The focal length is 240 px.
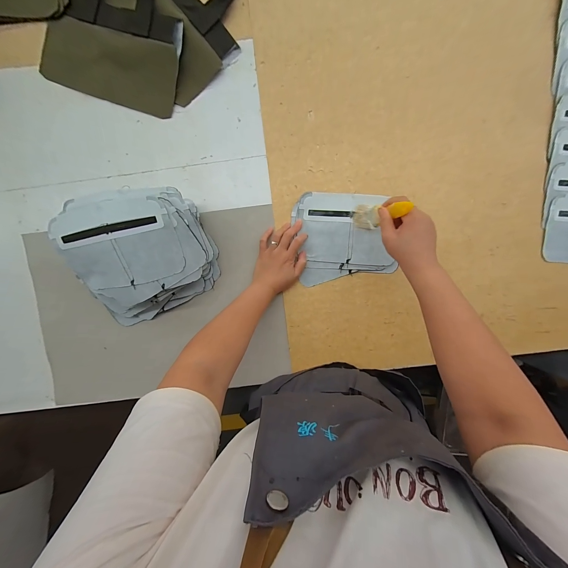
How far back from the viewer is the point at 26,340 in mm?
737

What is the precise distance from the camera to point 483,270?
0.480m

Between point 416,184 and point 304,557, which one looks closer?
point 304,557

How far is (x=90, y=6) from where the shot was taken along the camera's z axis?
16.29 inches

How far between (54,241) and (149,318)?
196 millimetres

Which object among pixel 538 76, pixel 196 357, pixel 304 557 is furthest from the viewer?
pixel 538 76

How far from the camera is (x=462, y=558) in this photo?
0.140 m

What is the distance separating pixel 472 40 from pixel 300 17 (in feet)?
0.999

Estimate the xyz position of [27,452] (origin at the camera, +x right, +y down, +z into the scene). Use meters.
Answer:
(-0.664, 0.436, 0.625)

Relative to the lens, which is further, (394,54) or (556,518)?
(394,54)

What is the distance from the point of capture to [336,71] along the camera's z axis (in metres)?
0.441

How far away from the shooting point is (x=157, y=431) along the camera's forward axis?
0.214 meters

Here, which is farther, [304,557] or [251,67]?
[251,67]

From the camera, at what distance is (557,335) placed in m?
0.479

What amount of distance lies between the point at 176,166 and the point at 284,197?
21.8cm

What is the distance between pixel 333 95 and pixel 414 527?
58.3 centimetres

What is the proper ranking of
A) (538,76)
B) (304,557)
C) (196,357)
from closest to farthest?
1. (304,557)
2. (196,357)
3. (538,76)

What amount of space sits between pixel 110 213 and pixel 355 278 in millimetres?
441

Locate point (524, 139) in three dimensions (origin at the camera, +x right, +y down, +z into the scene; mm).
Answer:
(445, -268, 446)

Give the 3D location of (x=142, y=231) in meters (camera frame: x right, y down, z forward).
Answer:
(-0.225, -0.084, 0.382)

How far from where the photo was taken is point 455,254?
1.570ft

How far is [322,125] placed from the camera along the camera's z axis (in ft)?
1.489

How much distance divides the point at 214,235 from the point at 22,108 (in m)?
0.394
